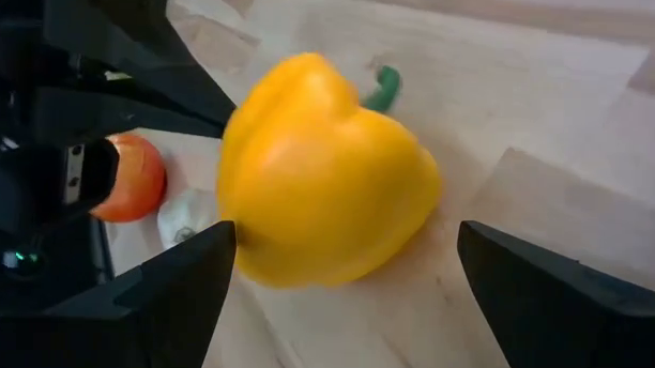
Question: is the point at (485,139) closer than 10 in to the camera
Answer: Yes.

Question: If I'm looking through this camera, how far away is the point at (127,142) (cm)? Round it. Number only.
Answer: 31

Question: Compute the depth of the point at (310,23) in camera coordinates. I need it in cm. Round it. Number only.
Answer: 24

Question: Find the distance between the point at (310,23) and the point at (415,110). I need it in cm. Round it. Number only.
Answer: 12

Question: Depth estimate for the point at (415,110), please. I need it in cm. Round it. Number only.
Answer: 16

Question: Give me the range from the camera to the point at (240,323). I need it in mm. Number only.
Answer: 208

